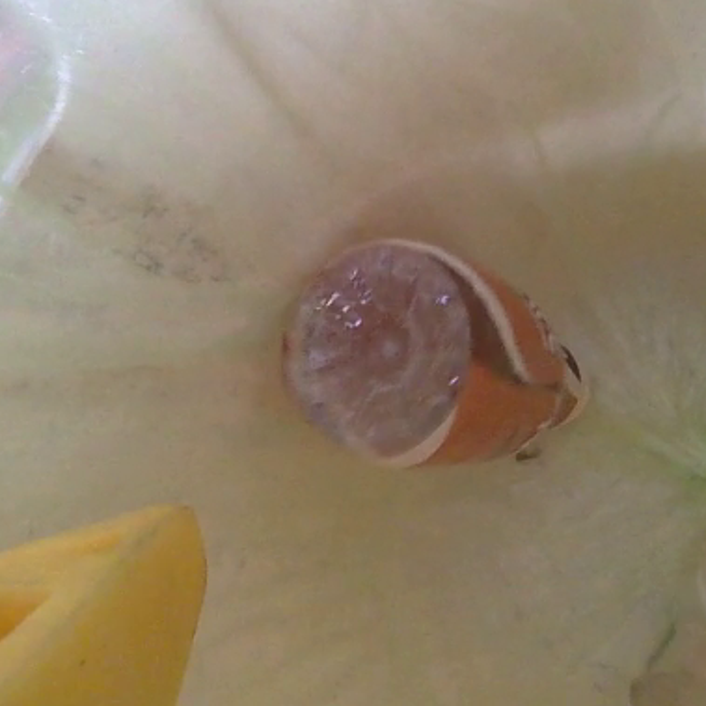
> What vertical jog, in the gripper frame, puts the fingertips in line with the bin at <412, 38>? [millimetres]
Up 46 millimetres
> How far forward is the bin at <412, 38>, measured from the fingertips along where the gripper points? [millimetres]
Around 99 millimetres
